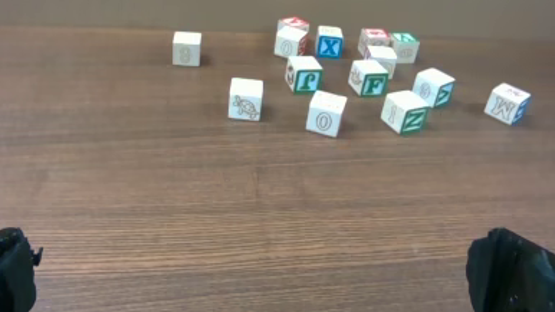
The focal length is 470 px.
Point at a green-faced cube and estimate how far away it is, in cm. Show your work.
Location: (404, 114)
Edge pixels: (397, 133), (411, 92)
Size in the image = √((411 − 397)² + (133 − 92)²) = 43 px
Physical size ≈ 4.3 cm
Distance = focal length × physical size ÷ size in the image = 470 × 4.3 ÷ 43 = 47.0 cm
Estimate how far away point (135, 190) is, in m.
0.355
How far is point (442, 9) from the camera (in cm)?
67.5
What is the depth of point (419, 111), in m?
0.450
